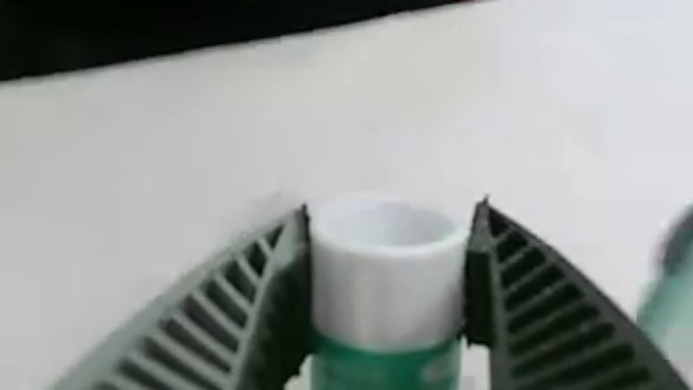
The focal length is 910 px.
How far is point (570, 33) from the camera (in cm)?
58.9
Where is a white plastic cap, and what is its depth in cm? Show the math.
Location: (388, 296)
Opposite edges: (312, 273), (463, 273)
Size in pixels = 463 - 312 = 151 px
Physical size ≈ 2.0 cm
Distance = focal length * physical size / size in pixels = 910 * 2.0 / 151 = 12.1 cm
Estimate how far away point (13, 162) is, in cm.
52.6
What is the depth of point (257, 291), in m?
0.111
